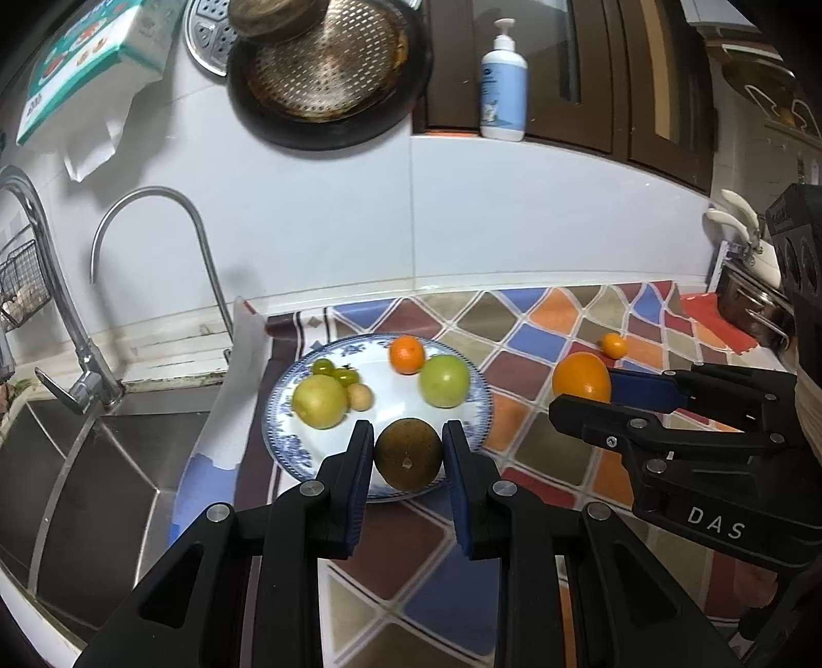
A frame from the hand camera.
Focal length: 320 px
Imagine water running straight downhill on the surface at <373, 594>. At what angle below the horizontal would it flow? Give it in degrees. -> about 0 deg
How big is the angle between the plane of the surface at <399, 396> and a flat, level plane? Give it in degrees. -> about 1 deg
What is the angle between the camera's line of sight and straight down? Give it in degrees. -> about 57 deg
